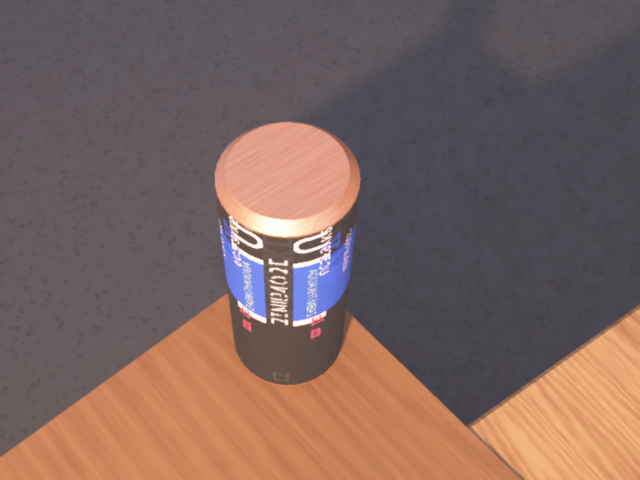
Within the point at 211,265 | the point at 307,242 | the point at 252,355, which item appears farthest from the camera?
the point at 211,265

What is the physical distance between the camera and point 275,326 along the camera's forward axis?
0.345m

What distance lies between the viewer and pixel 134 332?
3.996 feet

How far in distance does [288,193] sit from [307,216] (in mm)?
12

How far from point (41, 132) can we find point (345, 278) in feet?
3.951

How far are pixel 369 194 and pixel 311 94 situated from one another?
0.242 meters

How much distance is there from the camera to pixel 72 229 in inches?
51.79

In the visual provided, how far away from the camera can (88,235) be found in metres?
1.310

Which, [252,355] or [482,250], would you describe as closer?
[252,355]

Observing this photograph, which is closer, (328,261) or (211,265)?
(328,261)

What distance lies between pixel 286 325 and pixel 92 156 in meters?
1.131

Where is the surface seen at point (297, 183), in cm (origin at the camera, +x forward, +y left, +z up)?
(29.7, 0.8, 2.0)

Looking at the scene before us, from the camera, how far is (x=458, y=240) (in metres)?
1.325

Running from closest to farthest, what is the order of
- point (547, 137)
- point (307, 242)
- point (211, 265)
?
1. point (307, 242)
2. point (211, 265)
3. point (547, 137)

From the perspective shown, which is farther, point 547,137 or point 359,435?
point 547,137

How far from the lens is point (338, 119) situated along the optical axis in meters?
1.461

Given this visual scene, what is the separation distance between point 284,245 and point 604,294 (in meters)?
1.084

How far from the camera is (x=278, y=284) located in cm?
31.7

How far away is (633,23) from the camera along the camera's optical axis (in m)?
1.622

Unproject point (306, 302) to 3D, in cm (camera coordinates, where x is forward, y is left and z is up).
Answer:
(33.0, 0.5, -2.5)

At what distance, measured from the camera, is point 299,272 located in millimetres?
310

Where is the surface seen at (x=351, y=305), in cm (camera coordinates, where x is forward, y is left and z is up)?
(125.4, -4.7, -9.8)

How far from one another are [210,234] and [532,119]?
0.606 meters
